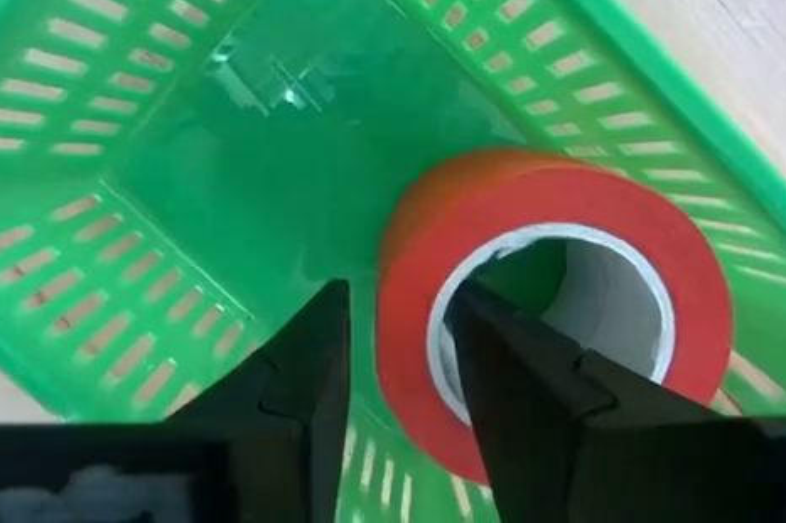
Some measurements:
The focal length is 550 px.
Input: right or left: where does the green basket located at (80,169) have to go to get to the red tape roll located at (567,312)?
Output: right
Input: The green basket located at (80,169) won't move. To reach it, does the red tape roll located at (567,312) go up or down in the image?
Output: up
Input: Moving forward 10 mm, would the gripper's fingertips stop short of the red tape roll located at (567,312)? Answer yes or no.
Output: yes
